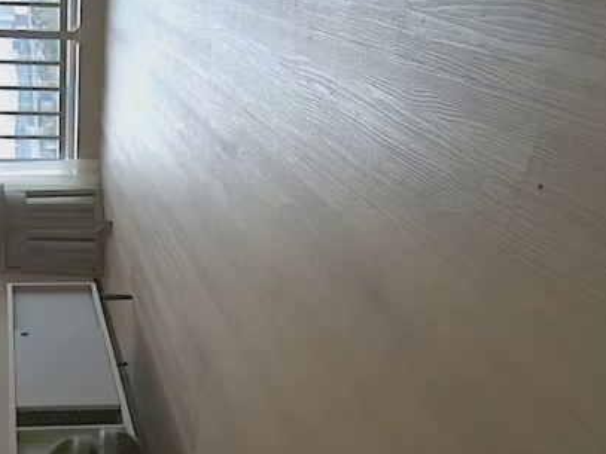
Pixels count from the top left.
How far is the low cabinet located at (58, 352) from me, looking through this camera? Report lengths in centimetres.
225.3

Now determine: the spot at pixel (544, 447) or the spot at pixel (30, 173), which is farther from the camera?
spot at pixel (30, 173)

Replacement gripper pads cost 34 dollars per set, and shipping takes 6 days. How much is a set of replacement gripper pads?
A set of replacement gripper pads costs 34 dollars.

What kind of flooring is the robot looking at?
It's a wood-look floor with visible grain and plank seams.

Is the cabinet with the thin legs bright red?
No, the cabinet with the thin legs is white.

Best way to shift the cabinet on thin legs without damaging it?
Lift it, don't drag it.

